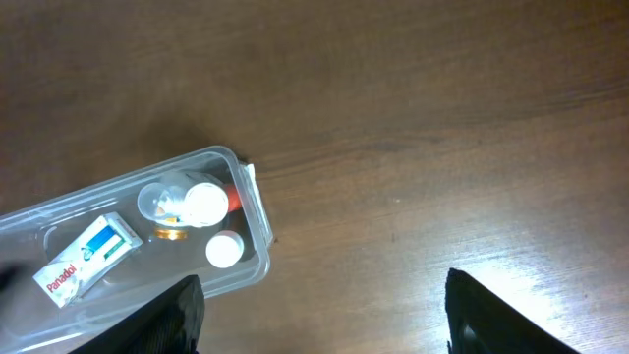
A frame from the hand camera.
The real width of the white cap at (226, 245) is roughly 34 millimetres.
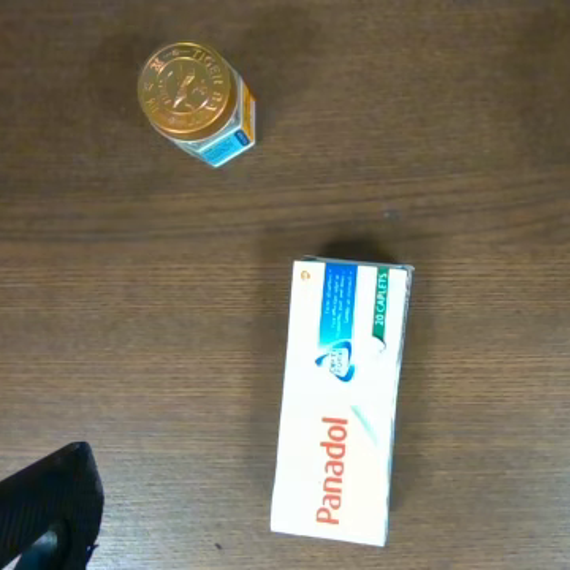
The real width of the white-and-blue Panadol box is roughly 48 millimetres.
